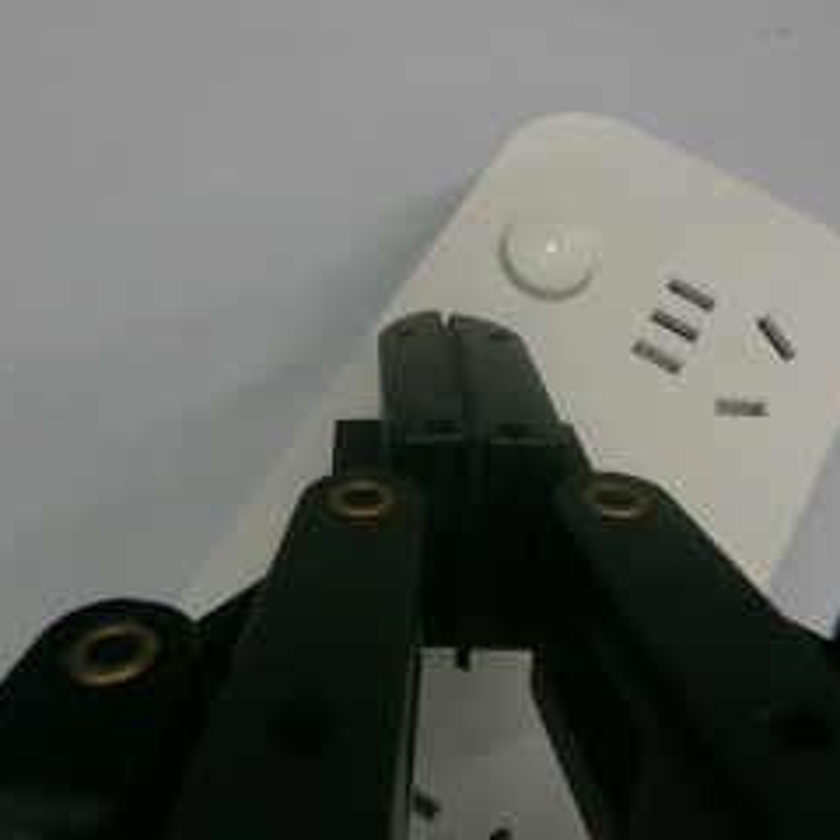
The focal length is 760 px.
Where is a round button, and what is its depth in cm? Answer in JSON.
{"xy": [547, 246], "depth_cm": 12.2}
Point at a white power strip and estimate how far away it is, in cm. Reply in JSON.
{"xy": [687, 302], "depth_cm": 12.1}
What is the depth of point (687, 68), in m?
0.177
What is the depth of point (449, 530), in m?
0.084
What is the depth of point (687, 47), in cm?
17.9
